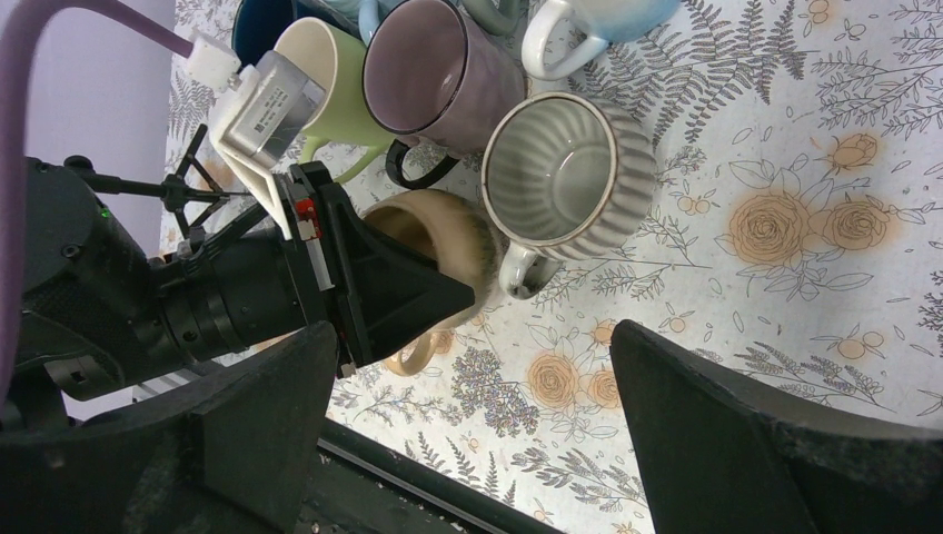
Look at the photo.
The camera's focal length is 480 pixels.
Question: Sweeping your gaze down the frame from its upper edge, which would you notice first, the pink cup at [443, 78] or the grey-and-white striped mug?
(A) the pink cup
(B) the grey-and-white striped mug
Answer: A

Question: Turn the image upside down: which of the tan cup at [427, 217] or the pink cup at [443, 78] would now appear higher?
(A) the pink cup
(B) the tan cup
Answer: B

